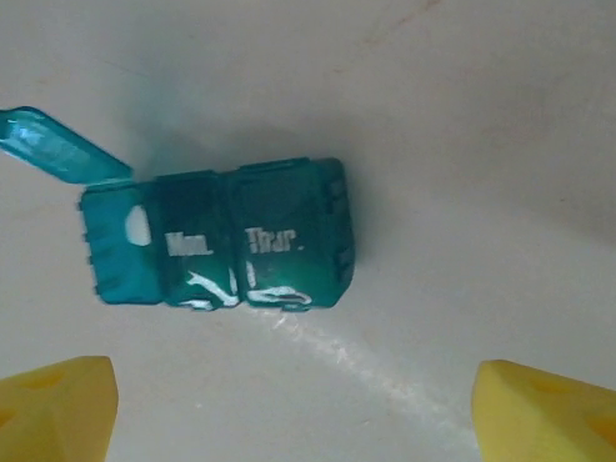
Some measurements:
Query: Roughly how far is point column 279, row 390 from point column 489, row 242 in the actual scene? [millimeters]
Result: About 84 millimeters apart.
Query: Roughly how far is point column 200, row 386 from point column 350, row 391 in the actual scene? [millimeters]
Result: About 57 millimeters apart.
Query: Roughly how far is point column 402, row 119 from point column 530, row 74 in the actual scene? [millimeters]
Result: About 33 millimeters apart.
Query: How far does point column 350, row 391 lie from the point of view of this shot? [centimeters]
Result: The depth is 15.8 centimeters.
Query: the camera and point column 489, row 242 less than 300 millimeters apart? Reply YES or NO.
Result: YES.
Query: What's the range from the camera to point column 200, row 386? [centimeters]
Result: It's roughly 18.0 centimeters from the lens.
